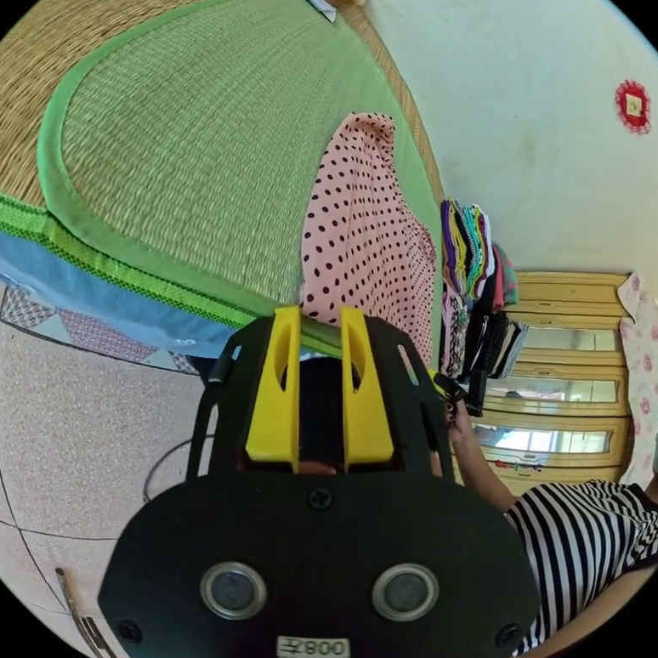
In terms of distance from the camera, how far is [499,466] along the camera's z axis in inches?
65.46

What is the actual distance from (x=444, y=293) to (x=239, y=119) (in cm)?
131.8

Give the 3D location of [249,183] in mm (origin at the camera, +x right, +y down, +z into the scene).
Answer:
(-76, -140, 196)

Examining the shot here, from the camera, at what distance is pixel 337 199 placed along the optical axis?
0.294 meters

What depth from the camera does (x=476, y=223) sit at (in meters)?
1.133

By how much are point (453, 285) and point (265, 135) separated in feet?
4.468

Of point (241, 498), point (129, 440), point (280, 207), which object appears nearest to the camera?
point (241, 498)

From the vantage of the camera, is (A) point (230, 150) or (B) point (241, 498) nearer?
(B) point (241, 498)

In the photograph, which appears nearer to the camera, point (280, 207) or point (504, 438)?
point (280, 207)

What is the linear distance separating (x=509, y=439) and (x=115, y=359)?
2758 millimetres

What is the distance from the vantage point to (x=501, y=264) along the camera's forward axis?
1.596 m

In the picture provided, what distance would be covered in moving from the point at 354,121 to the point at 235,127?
0.842 feet

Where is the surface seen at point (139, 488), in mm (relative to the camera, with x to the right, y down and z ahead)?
(-725, 639, 628)

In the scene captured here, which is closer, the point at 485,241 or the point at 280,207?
the point at 280,207

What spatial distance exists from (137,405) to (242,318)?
2.586 feet

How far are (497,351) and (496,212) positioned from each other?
1.017 metres

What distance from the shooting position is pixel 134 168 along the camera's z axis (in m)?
0.107

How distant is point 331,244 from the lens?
0.939 feet

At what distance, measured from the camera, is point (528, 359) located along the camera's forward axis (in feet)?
5.665

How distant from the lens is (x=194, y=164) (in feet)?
0.481

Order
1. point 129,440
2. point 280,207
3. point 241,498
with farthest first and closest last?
point 129,440 → point 280,207 → point 241,498

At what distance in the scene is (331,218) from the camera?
0.939 ft

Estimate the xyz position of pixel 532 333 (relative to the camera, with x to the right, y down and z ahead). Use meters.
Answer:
(1.872, 0.070, 1.738)
